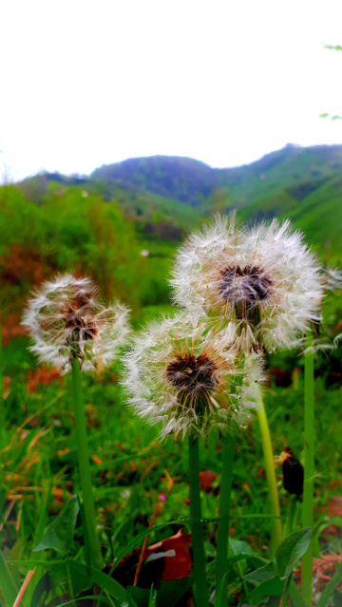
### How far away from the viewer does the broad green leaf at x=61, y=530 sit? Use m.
Roughly 0.316m.

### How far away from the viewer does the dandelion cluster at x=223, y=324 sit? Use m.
Roughly 0.286m.

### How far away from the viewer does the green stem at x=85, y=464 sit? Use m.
Roughly 0.312m.

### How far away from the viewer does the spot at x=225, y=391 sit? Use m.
Roughly 0.273m.

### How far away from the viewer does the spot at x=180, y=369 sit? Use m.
Roughly 0.278m.

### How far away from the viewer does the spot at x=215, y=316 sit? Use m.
Roughly 0.289m.

